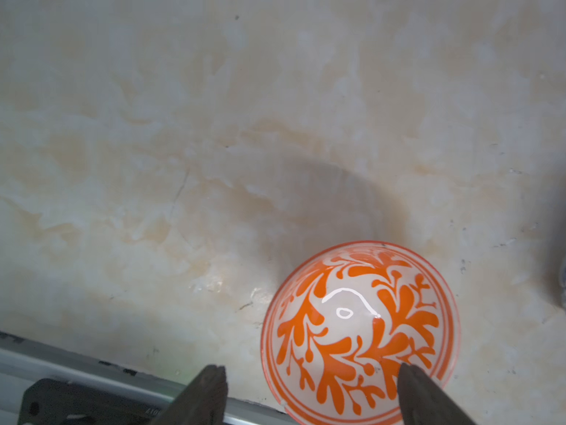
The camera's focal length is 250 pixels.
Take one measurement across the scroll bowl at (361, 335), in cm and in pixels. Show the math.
Real size ≈ 10.9 cm
Edge pixels: (284, 409), (433, 266)
Apparent size = √((433 - 284)² + (409 - 266)²) = 207 px
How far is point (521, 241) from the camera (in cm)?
19.5
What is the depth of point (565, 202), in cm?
19.3
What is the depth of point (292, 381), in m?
0.148
